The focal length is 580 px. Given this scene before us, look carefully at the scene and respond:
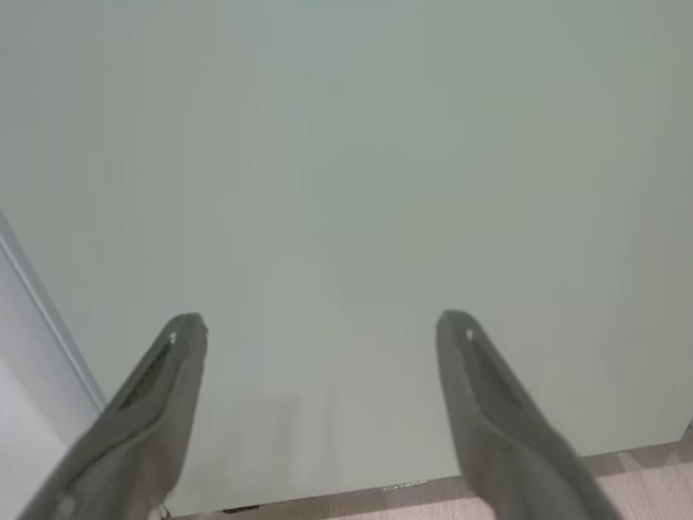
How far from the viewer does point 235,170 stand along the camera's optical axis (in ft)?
0.848

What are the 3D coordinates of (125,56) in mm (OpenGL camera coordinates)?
(-86, 79, -221)

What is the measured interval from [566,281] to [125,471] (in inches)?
12.04

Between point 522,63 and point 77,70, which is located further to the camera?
point 522,63

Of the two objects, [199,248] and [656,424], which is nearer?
[199,248]

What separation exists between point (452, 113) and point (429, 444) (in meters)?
0.262

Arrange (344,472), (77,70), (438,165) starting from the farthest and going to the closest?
(344,472), (438,165), (77,70)

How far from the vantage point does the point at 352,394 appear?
371mm

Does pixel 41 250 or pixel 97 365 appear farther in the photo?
pixel 97 365

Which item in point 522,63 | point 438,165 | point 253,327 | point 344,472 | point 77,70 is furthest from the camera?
point 344,472

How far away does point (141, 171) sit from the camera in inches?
9.91

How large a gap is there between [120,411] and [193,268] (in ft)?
0.700

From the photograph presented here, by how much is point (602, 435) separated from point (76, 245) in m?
0.403

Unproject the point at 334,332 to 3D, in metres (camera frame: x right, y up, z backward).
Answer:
(-0.007, -0.043, -0.333)

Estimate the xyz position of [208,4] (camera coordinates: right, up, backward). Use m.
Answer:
(-0.051, 0.095, -0.214)

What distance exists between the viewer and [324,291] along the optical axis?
31.2 centimetres

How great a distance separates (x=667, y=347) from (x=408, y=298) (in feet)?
0.641

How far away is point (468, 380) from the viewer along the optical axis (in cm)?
8.8

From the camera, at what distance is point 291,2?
0.219m

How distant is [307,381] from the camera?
1.172ft

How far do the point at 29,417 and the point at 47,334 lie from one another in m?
0.056

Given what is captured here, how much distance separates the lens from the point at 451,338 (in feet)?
0.323

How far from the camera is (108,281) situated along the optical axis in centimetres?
28.7
